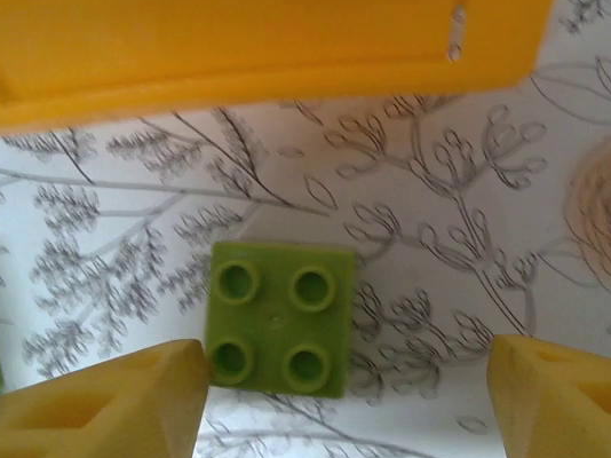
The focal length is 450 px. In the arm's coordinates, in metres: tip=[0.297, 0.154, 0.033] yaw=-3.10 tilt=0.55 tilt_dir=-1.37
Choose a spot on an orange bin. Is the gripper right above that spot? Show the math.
Orange bin: at (259, 16)
Spot straight below the gripper: (349, 351)
Error right in the picture ~ -0.012 m
Error up in the picture ~ 0.064 m
Picture right, in the arm's axes = (cos(yaw), sin(yaw)) = (cos(-3.10), sin(-3.10)) = (-0.999, -0.042)
Picture up, in the arm's axes = (-sin(yaw), cos(yaw)) = (0.042, -0.999)
Move = error right * picture right + error up * picture up = -0.012 * (-0.999, -0.042) + 0.064 * (0.042, -0.999) = (0.015, -0.063) m
Goal = tip + move = (0.297, 0.154) + (0.015, -0.063) = (0.312, 0.091) m
Distance to move = sqrt(0.015**2 + (-0.063)**2) = 0.065 m
Lined up (within 0.02 m)? 0.065 >= 0.02, so no
